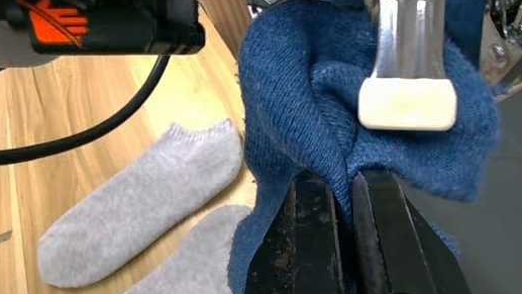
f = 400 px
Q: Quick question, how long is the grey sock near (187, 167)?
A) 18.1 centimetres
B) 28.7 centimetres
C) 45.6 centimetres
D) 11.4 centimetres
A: A
